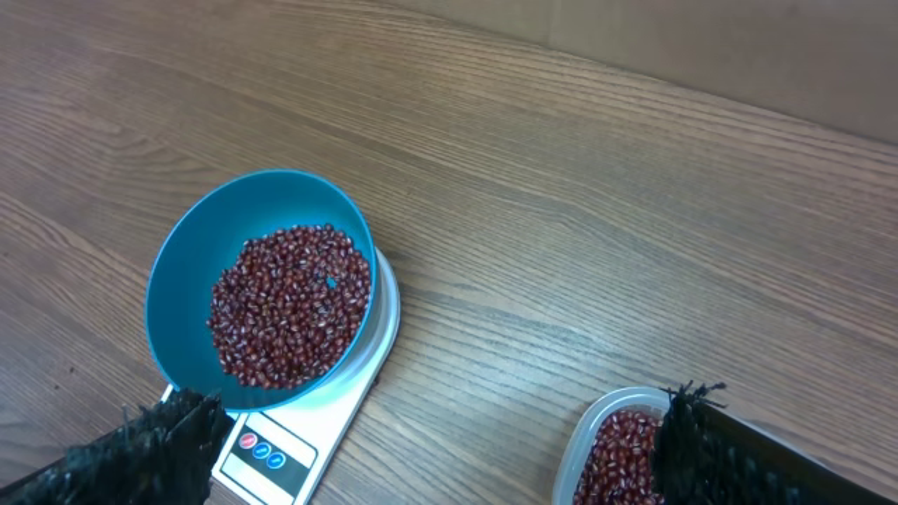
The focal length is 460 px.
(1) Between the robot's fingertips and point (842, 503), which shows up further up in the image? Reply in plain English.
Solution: The robot's fingertips are further up in the image.
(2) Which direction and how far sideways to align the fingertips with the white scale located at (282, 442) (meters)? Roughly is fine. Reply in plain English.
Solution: The TCP must translate sideways to align with the white scale located at (282, 442), by 0.13 m to the left.
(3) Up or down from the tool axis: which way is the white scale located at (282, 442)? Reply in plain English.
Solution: To aim directly at the white scale located at (282, 442), the end effector must shift, in its own frame, down.
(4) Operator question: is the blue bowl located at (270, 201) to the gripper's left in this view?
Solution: yes
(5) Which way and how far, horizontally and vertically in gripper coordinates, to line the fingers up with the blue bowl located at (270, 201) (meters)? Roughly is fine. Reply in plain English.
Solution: The sideways and vertical offset from the gripper's axis to the blue bowl located at (270, 201) is 0.14 m to the left and 0.04 m down.
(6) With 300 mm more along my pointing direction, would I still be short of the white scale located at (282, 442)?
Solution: no
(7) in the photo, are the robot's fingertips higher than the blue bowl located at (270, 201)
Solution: No.
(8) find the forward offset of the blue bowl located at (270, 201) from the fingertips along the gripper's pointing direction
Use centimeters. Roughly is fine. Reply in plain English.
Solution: Along where the gripper points, the separation between its tips and the blue bowl located at (270, 201) is 27 cm.
